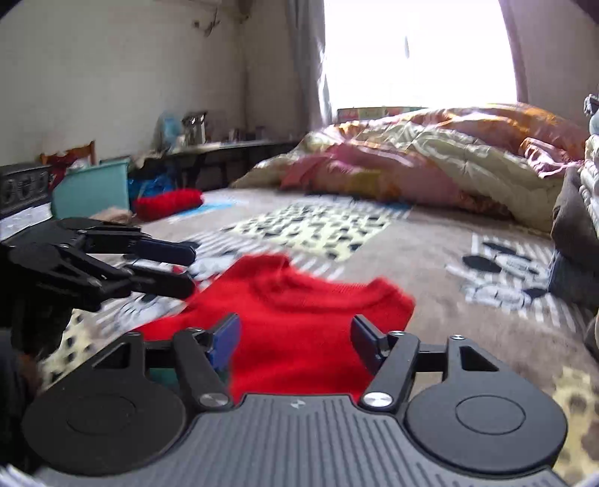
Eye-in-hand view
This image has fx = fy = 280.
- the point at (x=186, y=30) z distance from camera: 1.588 meters
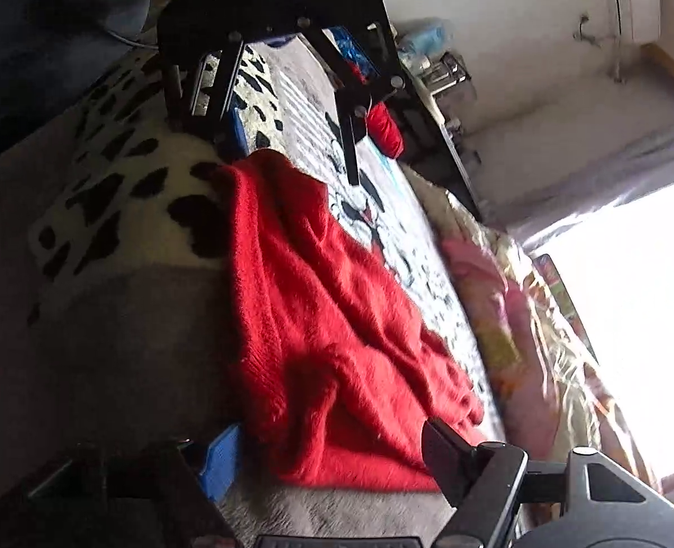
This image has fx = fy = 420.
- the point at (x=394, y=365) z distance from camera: 0.263 meters
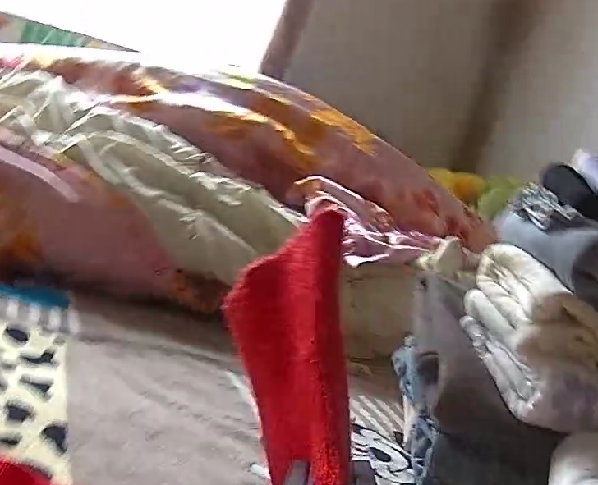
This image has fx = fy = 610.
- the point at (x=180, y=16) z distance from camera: 1.739 meters
